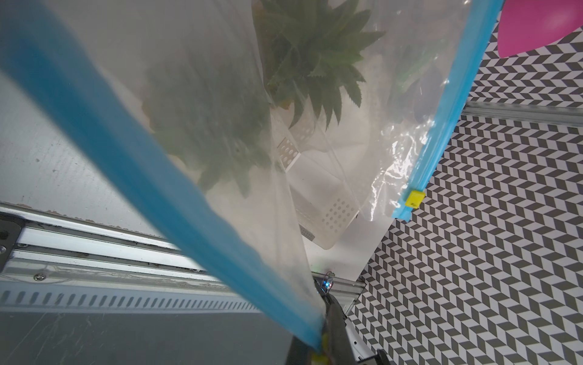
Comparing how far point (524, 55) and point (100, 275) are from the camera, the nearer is point (100, 275).
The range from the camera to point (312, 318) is 8 cm.
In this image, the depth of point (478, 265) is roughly 58 cm.
